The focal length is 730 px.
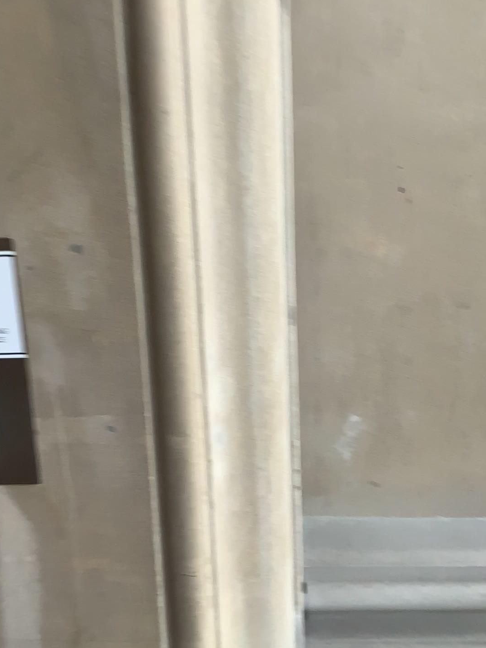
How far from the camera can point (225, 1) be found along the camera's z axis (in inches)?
40.1

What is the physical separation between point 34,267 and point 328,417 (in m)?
0.65

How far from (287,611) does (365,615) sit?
0.71 feet

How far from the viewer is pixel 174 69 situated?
36.5 inches

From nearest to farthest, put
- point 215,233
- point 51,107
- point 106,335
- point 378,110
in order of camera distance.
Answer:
point 51,107 → point 106,335 → point 215,233 → point 378,110

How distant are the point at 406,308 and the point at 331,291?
14cm

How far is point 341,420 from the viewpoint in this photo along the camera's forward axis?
1.37 m

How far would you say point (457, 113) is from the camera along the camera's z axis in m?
1.23

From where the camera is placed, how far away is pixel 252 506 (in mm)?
1200

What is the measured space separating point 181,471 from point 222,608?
31 cm

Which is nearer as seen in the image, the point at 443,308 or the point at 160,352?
the point at 160,352

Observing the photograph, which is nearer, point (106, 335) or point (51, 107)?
point (51, 107)

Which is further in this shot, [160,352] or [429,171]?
[429,171]

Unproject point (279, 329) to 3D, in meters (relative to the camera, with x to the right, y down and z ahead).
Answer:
(0.06, 0.01, 1.15)

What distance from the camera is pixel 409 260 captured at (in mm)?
1294

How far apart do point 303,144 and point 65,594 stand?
82 cm

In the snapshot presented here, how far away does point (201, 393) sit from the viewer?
1.06m

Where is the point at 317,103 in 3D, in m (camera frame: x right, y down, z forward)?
(0.13, -0.38, 1.25)

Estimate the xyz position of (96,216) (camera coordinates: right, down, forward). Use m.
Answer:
(-0.19, -0.14, 0.94)

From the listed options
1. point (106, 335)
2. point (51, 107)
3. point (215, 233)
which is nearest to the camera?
point (51, 107)

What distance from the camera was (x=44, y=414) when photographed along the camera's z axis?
1.01m

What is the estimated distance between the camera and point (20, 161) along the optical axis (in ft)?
3.07

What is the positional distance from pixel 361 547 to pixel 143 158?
883mm
